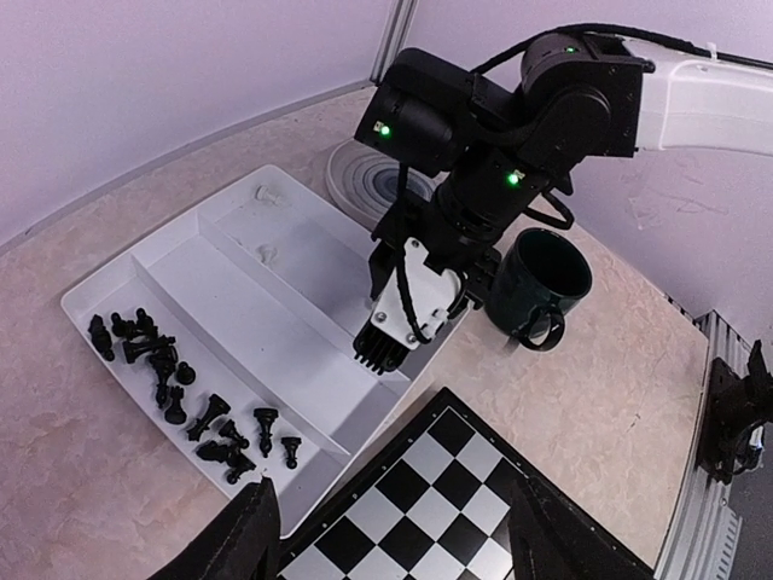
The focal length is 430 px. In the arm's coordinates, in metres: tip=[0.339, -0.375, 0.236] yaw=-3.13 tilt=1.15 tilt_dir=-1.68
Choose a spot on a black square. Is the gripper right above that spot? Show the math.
Black square: at (344, 544)
Where the gripper would land: (314, 552)
Gap right in the image ~ 0.022 m
Gap up in the image ~ 0.008 m
Image right, in the arm's axes = (cos(yaw), sin(yaw)) = (cos(-3.13), sin(-3.13)) = (-1.000, -0.012)
Image up, in the arm's axes = (-sin(yaw), cos(yaw)) = (0.012, -1.000)
Move = gap right * image right + gap up * image up = 0.022 * (-1.000, -0.012) + 0.008 * (0.012, -1.000) = (-0.022, -0.008) m
Goal = tip + move = (0.339, -0.375) + (-0.022, -0.008) = (0.317, -0.383) m
Distance to move = sqrt((-0.022)**2 + (-0.008)**2) = 0.023 m
Lined up (within 0.02 m)? 0.023 >= 0.02, so no
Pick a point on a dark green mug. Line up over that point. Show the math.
Dark green mug: at (524, 311)
Where the gripper would land: (314, 552)
Gap right in the image ~ 0.182 m
Gap up in the image ~ 0.211 m
Image right, in the arm's axes = (cos(yaw), sin(yaw)) = (cos(-3.13), sin(-3.13)) = (-1.000, -0.012)
Image up, in the arm's axes = (-sin(yaw), cos(yaw)) = (0.012, -1.000)
Move = gap right * image right + gap up * image up = 0.182 * (-1.000, -0.012) + 0.211 * (0.012, -1.000) = (-0.179, -0.213) m
Goal = tip + move = (0.339, -0.375) + (-0.179, -0.213) = (0.160, -0.588) m
Distance to move = sqrt((-0.179)**2 + (-0.213)**2) = 0.278 m
Lined up to begin with (within 0.02 m)? 0.278 >= 0.02, so no
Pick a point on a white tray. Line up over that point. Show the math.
White tray: at (256, 278)
Where the gripper would land: (314, 552)
Gap right in the image ~ -0.069 m
Gap up in the image ~ 0.235 m
Image right, in the arm's axes = (cos(yaw), sin(yaw)) = (cos(-3.13), sin(-3.13)) = (-1.000, -0.012)
Image up, in the arm's axes = (-sin(yaw), cos(yaw)) = (0.012, -1.000)
Move = gap right * image right + gap up * image up = -0.069 * (-1.000, -0.012) + 0.235 * (0.012, -1.000) = (0.072, -0.234) m
Goal = tip + move = (0.339, -0.375) + (0.072, -0.234) = (0.411, -0.609) m
Distance to move = sqrt(0.072**2 + (-0.234)**2) = 0.245 m
Lined up to begin with (within 0.02 m)? 0.245 >= 0.02, so no
